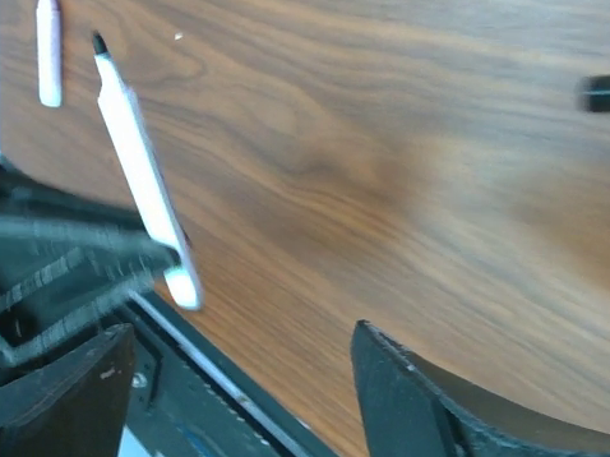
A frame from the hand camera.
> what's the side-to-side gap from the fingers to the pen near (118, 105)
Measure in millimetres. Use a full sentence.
The left-right offset of the pen near (118, 105) with respect to the end effector is 40 millimetres to the left.
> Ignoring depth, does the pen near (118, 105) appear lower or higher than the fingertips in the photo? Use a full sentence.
In the photo, the pen near (118, 105) appears higher than the fingertips.
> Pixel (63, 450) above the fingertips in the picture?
No.
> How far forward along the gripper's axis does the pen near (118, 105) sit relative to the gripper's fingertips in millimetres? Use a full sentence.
Along the tool axis, the pen near (118, 105) sits beyond the tool tip by 63 millimetres.
